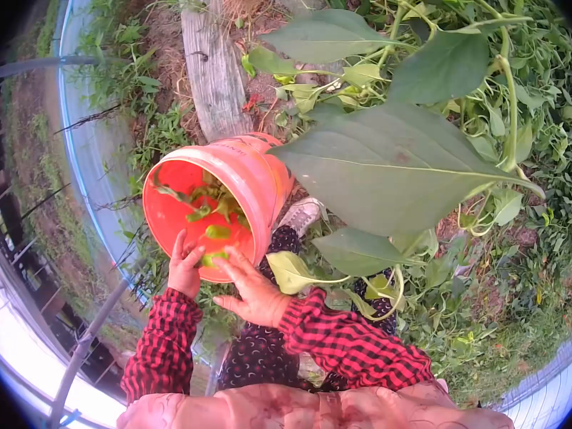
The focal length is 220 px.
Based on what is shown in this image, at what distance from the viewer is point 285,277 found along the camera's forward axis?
0.889ft

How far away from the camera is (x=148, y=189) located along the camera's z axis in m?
0.426

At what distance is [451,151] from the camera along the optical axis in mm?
85

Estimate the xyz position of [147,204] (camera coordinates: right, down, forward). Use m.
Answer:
(-0.328, -0.025, 0.449)

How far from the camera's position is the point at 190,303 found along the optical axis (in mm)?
330

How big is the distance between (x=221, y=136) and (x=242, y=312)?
56.6cm

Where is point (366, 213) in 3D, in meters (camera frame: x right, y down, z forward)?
(0.043, -0.001, 0.114)

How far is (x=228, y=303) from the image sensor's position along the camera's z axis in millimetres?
303

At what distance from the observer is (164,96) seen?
0.657m

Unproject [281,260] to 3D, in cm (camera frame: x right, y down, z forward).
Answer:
(-0.6, 6.1, 28.9)

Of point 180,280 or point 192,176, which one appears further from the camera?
point 192,176

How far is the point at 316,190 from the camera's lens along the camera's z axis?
0.448 ft

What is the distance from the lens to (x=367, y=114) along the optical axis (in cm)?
11.4

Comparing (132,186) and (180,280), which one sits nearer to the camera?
(180,280)

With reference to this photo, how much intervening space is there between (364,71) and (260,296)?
407 mm

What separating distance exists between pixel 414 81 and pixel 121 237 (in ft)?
2.803

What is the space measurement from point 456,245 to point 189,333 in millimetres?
897

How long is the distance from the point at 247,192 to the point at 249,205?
0.023 m

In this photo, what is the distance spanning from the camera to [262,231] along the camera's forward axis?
404 millimetres

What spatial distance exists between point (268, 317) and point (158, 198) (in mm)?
390
